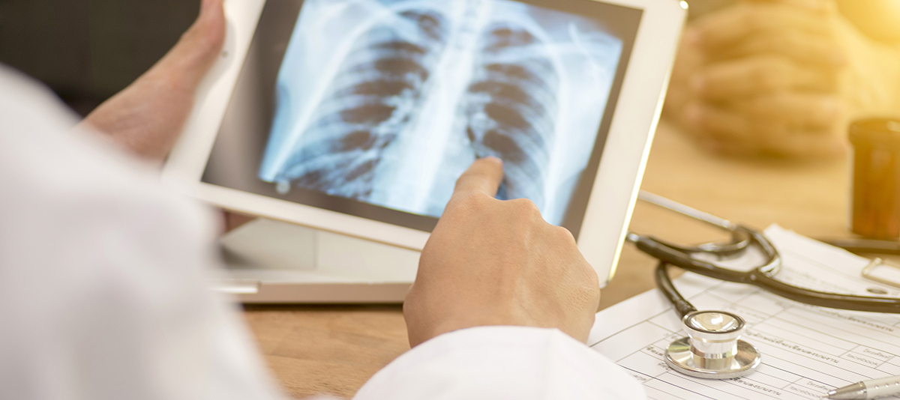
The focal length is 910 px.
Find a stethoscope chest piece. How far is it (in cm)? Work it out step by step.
Position in the image: (712, 347)
Opposite edges: (669, 345), (759, 351)
Size in pixels = √((759 - 669)² + (351 - 345)²) = 90 px
Actual size ≈ 4.5 cm
Depth = focal length × actual size / size in pixels = 910 × 4.5 / 90 = 45.5 cm
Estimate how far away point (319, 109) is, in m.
0.592
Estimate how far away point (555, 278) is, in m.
0.436
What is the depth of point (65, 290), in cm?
26.4
